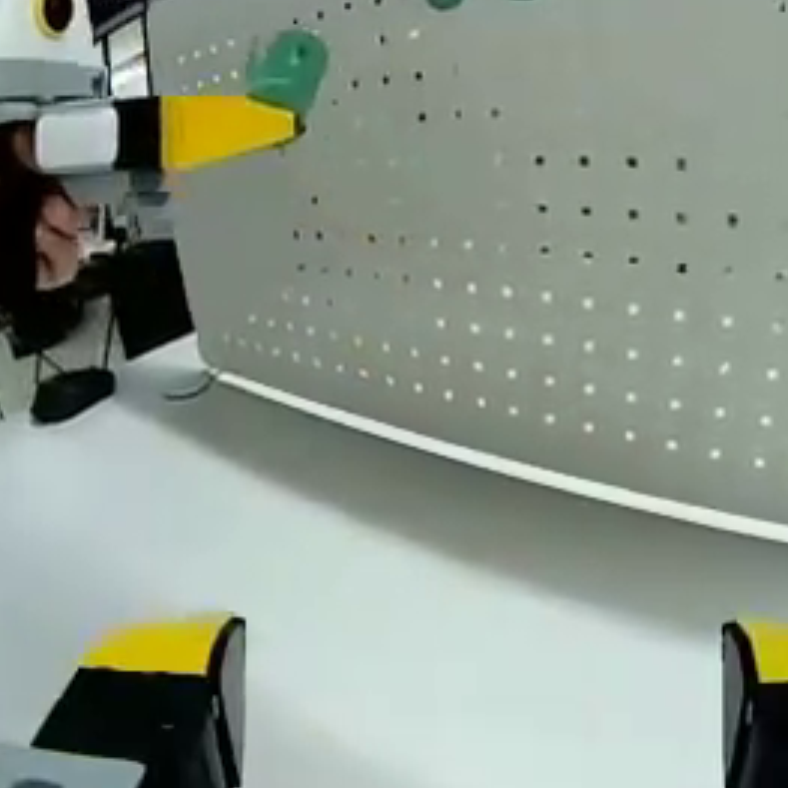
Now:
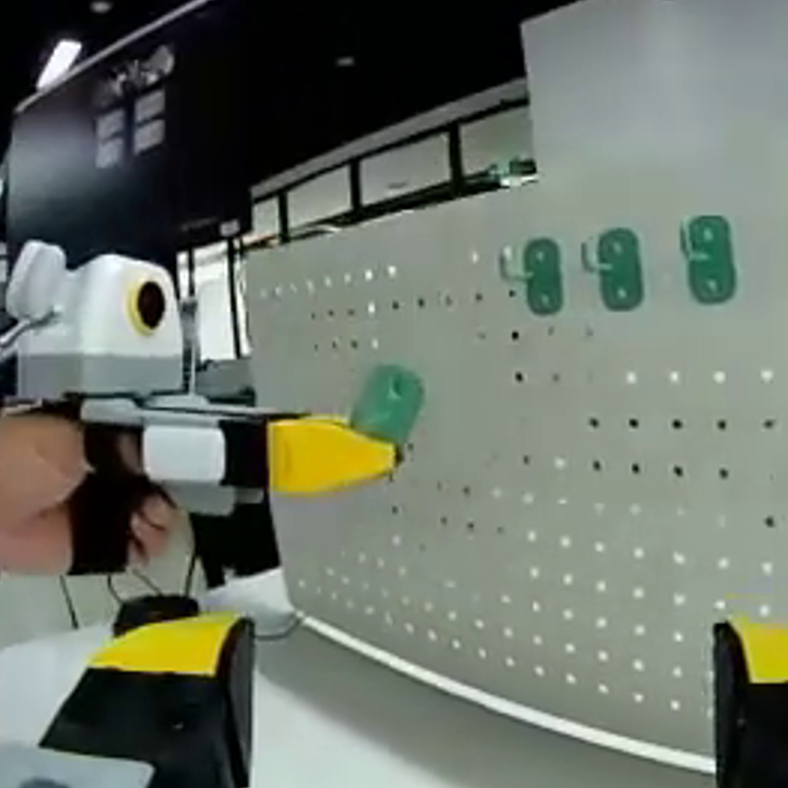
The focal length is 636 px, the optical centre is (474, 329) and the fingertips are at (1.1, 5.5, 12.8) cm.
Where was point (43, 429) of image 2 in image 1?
out of view
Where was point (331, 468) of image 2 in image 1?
[227, 137]
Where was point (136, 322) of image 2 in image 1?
[41, 25]
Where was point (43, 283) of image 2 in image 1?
out of view
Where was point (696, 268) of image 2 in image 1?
out of view
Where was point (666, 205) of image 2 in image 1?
out of view
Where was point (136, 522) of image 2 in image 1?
[40, 232]
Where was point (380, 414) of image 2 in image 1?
[279, 79]
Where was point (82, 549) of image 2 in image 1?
out of view
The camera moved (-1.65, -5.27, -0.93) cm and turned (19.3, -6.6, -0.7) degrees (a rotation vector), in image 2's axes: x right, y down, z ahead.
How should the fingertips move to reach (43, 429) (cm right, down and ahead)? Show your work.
In image 1: out of view, so can't triangulate
Depth by eye ≈ 22.4 cm
Right of the camera ≈ -18.5 cm
Down from the camera ≈ 4.3 cm
Offset = (right, down, depth) - fingertips = (-18.5, 4.3, 22.4) - (1.1, 5.5, 12.8) = (-19.6, -1.2, 9.6) cm
Between the fingers? no
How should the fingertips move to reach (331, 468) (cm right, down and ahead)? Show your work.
In image 1: (227, 137)
Lens distortion: too large to triangulate
Depth by eye ≈ 23.2 cm
Right of the camera ≈ -5.4 cm
Down from the camera ≈ 5.3 cm
Offset = (right, down, depth) - fingertips = (-5.4, 5.3, 23.2) - (1.1, 5.5, 12.8) = (-6.5, -0.2, 10.4) cm
Between the fingers? no
